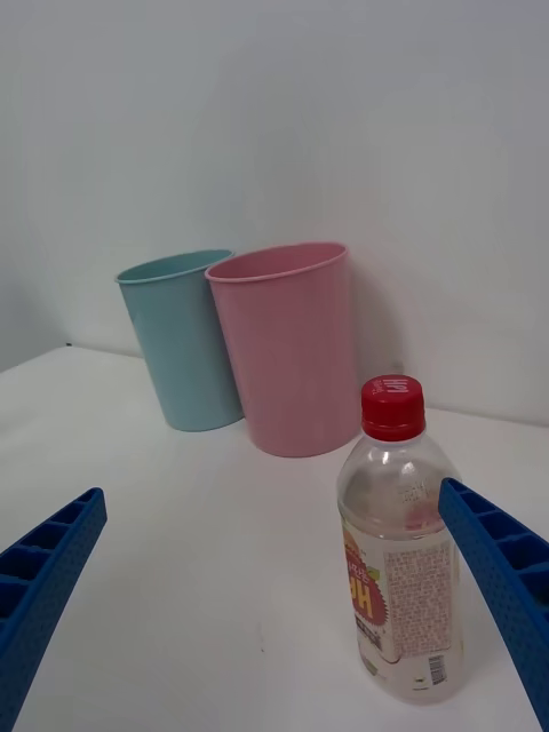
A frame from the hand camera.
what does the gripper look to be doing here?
Probably going to pick up the bottle.
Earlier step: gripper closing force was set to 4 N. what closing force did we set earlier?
The closing force was set to 4 N.
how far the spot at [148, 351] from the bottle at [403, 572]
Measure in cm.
45.7 centimeters
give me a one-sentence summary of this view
Two open bins, one light blue and one pink, stand on a white surface near a clear bottle with a red cap, with blue gripper fingers at the edges.
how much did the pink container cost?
Can't tell from a photo.
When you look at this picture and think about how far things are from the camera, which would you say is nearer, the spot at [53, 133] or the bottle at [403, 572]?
the bottle at [403, 572]
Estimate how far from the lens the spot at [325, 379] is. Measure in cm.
50.1 centimeters
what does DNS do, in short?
Translates domain names to IP addresses.
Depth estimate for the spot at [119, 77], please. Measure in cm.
65.8 centimeters
